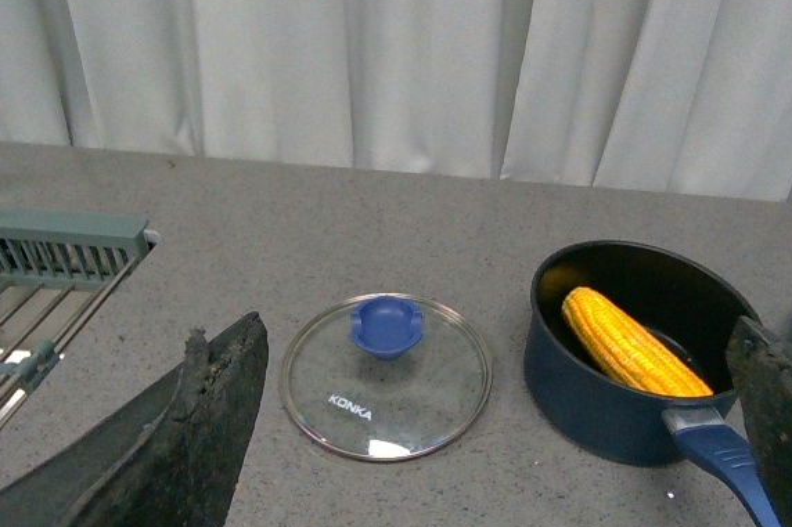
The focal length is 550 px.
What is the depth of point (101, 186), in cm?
66.8
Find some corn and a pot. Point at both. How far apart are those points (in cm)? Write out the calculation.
Corn: pixel (619, 345), depth ≈ 40.5 cm
Pot: pixel (629, 425), depth ≈ 36.4 cm
Difference in the image plane ≈ 4.5 cm
Depth difference = 40.5 - 36.4 = 4.1 cm
Straight-line distance = √(difference in the image plane² + depth difference²) = √(4.5² + 4.1²) = 6.1 cm
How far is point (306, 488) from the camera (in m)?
0.364
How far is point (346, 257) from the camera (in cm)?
57.6
